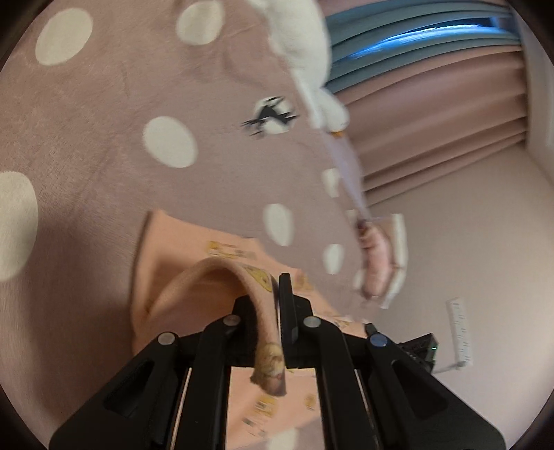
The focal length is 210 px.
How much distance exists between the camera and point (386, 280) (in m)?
0.561

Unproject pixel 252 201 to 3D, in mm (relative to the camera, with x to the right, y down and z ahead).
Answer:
(-33, -32, 288)

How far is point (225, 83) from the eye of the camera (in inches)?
9.61

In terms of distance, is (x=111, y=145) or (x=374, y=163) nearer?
(x=111, y=145)

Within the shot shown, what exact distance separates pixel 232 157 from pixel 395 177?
1.369m

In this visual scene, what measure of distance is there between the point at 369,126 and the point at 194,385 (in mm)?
1301

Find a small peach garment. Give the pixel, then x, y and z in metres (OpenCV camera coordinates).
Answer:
(172,256), at (-0.086, 0.025, 0.159)

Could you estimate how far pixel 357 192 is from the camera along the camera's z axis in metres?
0.845

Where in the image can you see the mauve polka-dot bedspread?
(103, 131)

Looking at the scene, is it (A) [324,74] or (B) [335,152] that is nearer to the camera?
(A) [324,74]

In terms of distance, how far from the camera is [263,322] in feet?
0.244

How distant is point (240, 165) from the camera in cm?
27.9

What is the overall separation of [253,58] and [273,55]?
50mm

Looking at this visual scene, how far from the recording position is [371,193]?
1412 millimetres

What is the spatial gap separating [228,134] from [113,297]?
0.777ft

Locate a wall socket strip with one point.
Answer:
(459, 332)

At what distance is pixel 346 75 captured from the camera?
82.6 cm

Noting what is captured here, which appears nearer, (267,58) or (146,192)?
(146,192)

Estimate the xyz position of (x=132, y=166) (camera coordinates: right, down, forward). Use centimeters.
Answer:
(-12.4, -5.0, 14.8)

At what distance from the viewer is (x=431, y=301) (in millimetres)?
920
